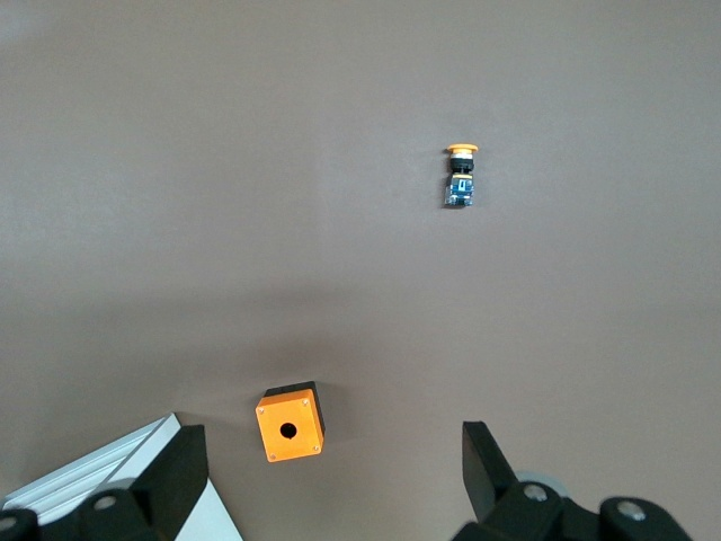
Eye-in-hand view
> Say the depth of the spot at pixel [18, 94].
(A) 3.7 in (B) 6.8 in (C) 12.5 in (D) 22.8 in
(D) 22.8 in
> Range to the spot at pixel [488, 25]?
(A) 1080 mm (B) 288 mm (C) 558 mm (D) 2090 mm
(C) 558 mm
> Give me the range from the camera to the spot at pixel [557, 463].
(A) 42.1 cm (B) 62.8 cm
(B) 62.8 cm
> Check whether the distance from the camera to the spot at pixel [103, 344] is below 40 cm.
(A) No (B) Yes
(A) No
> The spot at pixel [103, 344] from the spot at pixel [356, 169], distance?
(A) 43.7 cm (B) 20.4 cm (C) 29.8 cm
(A) 43.7 cm
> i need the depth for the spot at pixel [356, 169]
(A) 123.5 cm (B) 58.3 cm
(B) 58.3 cm
